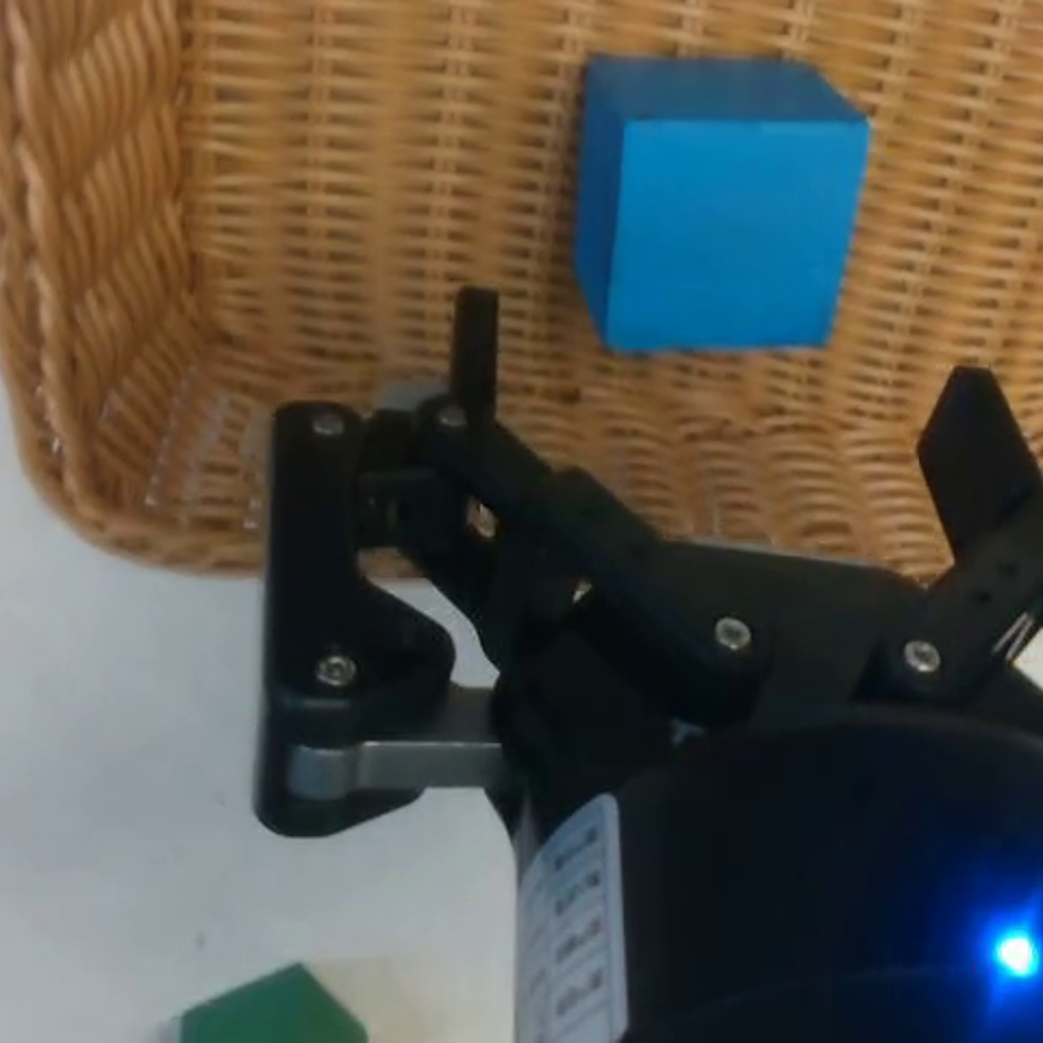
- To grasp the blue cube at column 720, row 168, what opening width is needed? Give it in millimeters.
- ~63 millimeters
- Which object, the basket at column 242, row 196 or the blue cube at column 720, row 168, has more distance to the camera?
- the basket
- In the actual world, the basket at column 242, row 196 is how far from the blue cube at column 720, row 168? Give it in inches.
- ~4.5 inches
